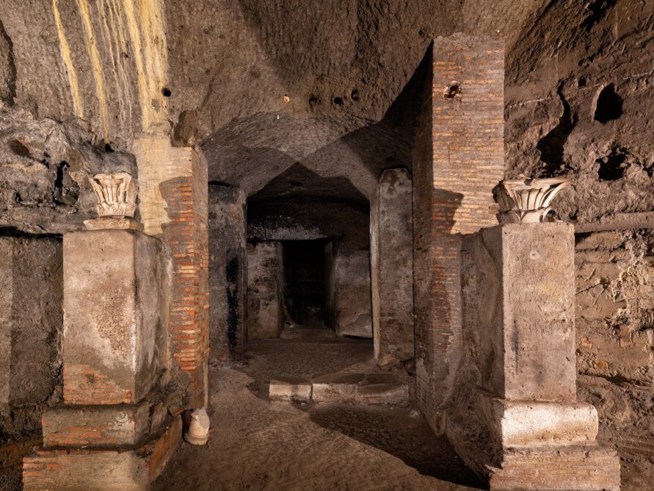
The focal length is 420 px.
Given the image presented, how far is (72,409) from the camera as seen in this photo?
3.34 meters

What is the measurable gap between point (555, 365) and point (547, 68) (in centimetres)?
357

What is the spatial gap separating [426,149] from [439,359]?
2399mm

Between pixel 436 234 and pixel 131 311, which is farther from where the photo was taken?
pixel 436 234

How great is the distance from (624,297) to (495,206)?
1.48 meters

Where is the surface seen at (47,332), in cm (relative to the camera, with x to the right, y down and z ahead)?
(-277, 86, 395)

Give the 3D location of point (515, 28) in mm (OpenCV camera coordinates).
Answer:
(2253, -2614, 5217)

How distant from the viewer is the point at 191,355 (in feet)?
15.1

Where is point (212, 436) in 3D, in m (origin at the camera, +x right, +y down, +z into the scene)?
(-1.26, 2.07, 4.47)

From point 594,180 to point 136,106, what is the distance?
512 cm

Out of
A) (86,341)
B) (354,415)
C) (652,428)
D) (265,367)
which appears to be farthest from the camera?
(265,367)

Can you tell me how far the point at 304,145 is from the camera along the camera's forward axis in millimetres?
6365

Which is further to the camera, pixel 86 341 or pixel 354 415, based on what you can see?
pixel 354 415

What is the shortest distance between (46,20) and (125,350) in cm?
331

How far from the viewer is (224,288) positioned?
773cm

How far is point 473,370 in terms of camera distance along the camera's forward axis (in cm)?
427

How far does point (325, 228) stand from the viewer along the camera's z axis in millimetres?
10115

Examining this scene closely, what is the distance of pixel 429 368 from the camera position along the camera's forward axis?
483cm

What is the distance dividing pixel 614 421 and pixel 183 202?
498 cm

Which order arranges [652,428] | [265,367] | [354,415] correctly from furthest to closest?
[265,367] > [354,415] > [652,428]

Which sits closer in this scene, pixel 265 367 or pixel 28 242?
pixel 28 242

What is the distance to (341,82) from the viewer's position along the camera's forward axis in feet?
17.3

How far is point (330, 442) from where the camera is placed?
172 inches
